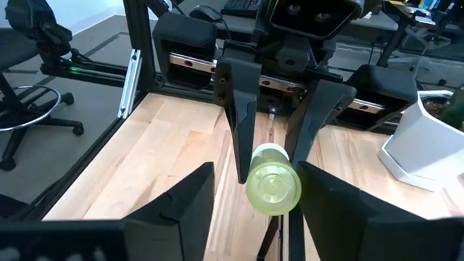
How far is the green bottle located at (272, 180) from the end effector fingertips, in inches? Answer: The gap is 0.8 inches.
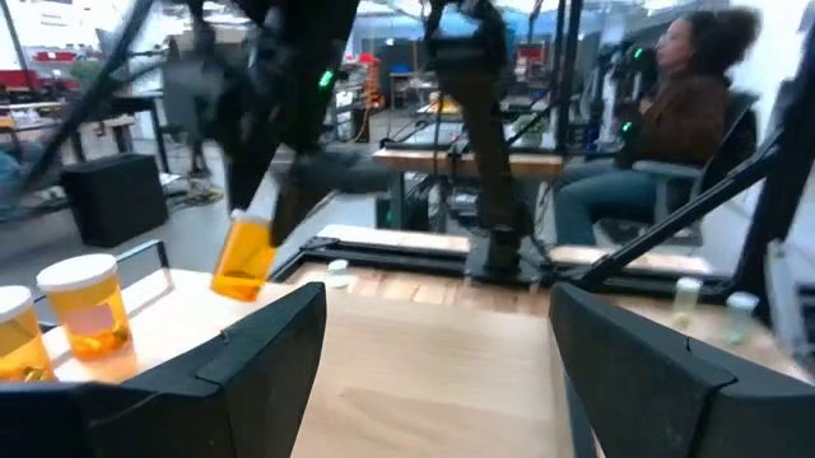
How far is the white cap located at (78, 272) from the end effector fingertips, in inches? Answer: The gap is 11.8 inches.
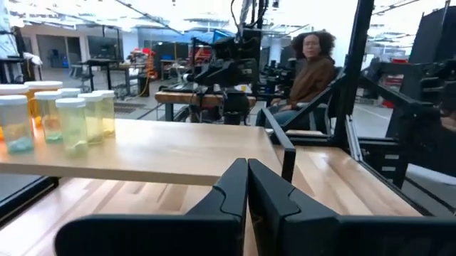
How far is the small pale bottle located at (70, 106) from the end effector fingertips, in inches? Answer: The gap is 9.1 inches.
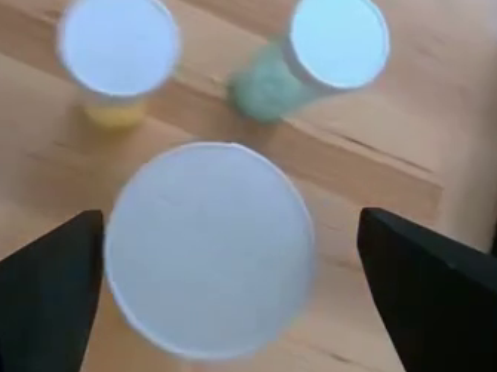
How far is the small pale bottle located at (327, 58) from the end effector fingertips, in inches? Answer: The gap is 1.7 inches.
